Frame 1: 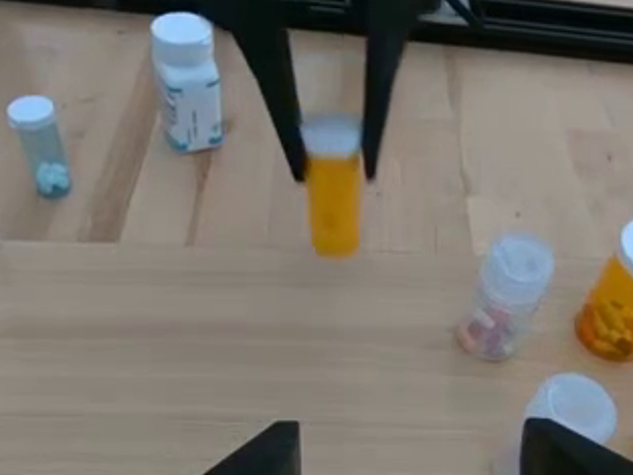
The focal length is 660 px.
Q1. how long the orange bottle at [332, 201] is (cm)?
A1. Around 5.9 centimeters

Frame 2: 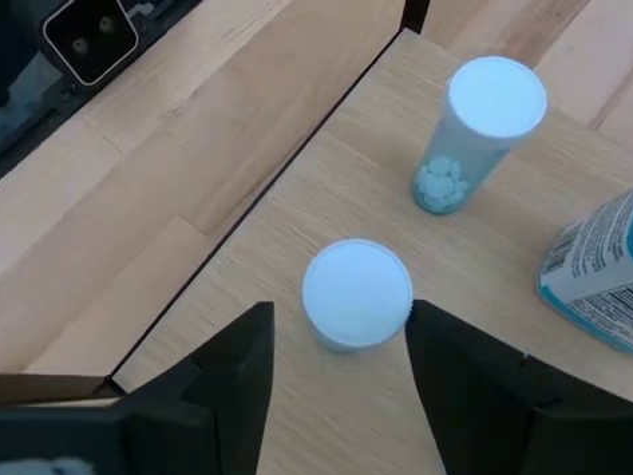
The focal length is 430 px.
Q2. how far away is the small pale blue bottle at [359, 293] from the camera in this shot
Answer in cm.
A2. Around 10.0 centimeters

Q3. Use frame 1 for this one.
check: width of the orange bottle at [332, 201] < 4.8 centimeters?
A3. Yes

